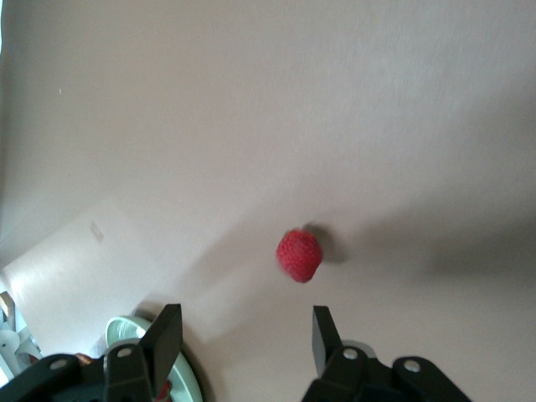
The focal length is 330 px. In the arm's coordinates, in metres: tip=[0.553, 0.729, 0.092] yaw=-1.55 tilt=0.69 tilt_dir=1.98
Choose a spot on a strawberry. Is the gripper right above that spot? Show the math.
Strawberry: at (298, 253)
Going straight down, the gripper lands at: (321, 256)
Error right in the picture ≈ -0.012 m
Error up in the picture ≈ 0.003 m
Picture right, in the arm's axes = (cos(yaw), sin(yaw)) = (cos(-1.55), sin(-1.55)) = (0.021, -1.000)
Picture up, in the arm's axes = (-sin(yaw), cos(yaw)) = (1.000, 0.021)
Move = error right × picture right + error up × picture up = -0.012 × (0.021, -1.000) + 0.003 × (1.000, 0.021) = (0.003, 0.012) m
Goal = tip + move = (0.553, 0.729) + (0.003, 0.012) = (0.556, 0.741) m
Length of the move = √(0.003² + 0.012²) = 0.012 m
Lined up (within 0.02 m)? 0.012 < 0.02, so yes
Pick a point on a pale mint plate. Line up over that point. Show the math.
Pale mint plate: at (126, 327)
Going straight down, the gripper lands at: (321, 256)
Error right in the picture ≈ -0.302 m
Error up in the picture ≈ -0.214 m
Picture right, in the arm's axes = (cos(yaw), sin(yaw)) = (cos(-1.55), sin(-1.55)) = (0.021, -1.000)
Picture up, in the arm's axes = (-sin(yaw), cos(yaw)) = (1.000, 0.021)
Move = error right × picture right + error up × picture up = -0.302 × (0.021, -1.000) + (-0.214) × (1.000, 0.021) = (-0.220, 0.298) m
Goal = tip + move = (0.553, 0.729) + (-0.220, 0.298) = (0.333, 1.027) m
Length of the move = √((-0.220)² + 0.298²) = 0.370 m
Already lined up (within 0.02 m)? 0.370 ≥ 0.02, so no
